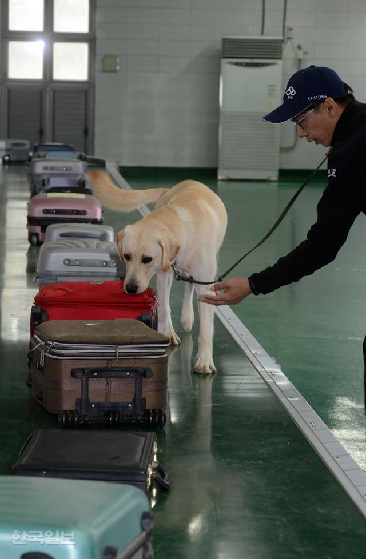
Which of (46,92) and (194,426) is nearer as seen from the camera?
(194,426)

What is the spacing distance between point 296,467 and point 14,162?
1323 centimetres

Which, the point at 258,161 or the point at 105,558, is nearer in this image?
the point at 105,558

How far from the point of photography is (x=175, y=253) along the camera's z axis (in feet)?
12.0

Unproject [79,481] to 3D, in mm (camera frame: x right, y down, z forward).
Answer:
(-230, 447, 1739)

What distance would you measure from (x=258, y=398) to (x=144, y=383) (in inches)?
26.3

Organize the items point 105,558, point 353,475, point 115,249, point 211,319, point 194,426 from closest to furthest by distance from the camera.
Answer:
point 105,558 < point 353,475 < point 194,426 < point 211,319 < point 115,249

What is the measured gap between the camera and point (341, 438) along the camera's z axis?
322 centimetres

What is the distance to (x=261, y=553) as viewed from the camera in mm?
2217

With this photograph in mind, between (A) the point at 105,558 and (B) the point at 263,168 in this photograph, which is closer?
(A) the point at 105,558

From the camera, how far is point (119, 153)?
1742 centimetres

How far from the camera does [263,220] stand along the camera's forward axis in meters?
10.4

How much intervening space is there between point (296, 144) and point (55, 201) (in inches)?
427

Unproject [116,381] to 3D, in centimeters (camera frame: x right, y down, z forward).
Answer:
(-26, 41, 315)

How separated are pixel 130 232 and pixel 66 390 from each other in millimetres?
848

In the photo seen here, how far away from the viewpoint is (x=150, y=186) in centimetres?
1461

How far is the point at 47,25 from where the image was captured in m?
16.9

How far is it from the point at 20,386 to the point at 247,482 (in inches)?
55.0

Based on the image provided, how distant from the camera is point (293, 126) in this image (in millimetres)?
17453

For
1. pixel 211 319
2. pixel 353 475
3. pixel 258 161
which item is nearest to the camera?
pixel 353 475

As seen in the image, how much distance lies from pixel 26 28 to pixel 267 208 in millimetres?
8246

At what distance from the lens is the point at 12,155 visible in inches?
591

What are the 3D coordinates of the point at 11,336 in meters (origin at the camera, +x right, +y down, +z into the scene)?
(-0.98, 0.33, 4.49)
